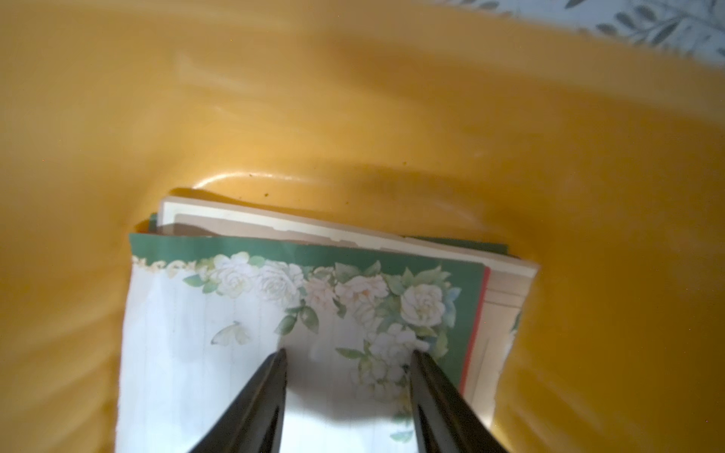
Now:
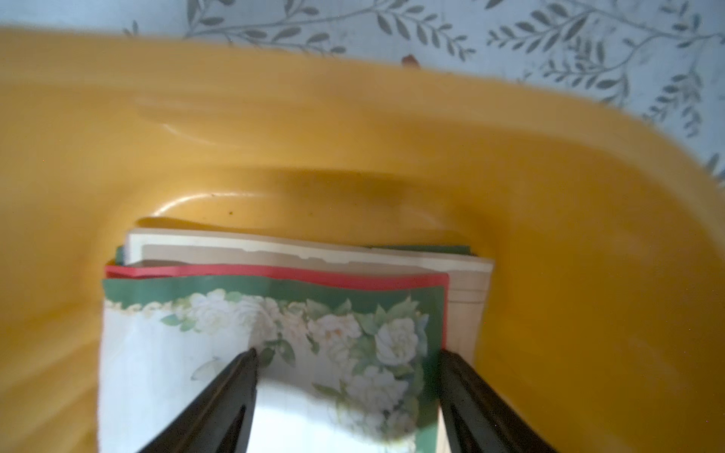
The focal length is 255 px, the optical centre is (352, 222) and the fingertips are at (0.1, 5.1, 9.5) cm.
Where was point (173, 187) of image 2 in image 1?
[212, 162]
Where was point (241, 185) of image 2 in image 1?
[279, 168]
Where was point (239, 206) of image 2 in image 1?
[276, 189]
